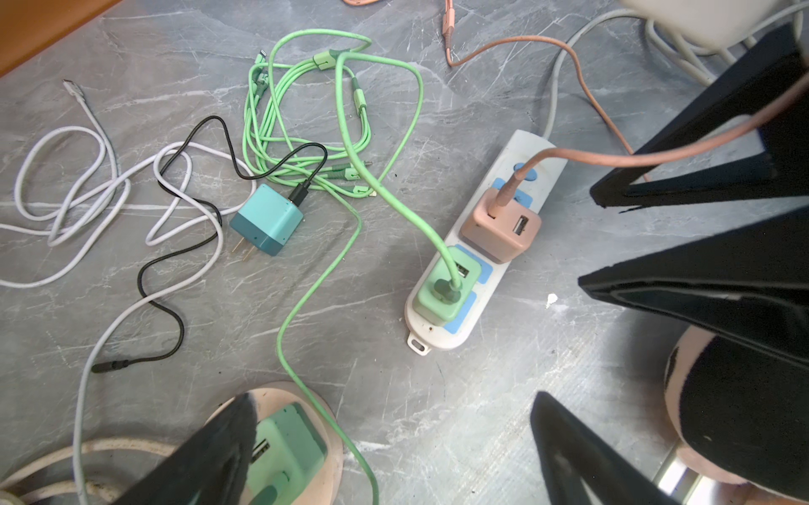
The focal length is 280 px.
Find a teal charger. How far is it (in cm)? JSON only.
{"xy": [265, 221], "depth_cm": 23.5}
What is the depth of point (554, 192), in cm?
26.3
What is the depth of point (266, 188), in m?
0.24
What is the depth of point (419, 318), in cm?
20.7
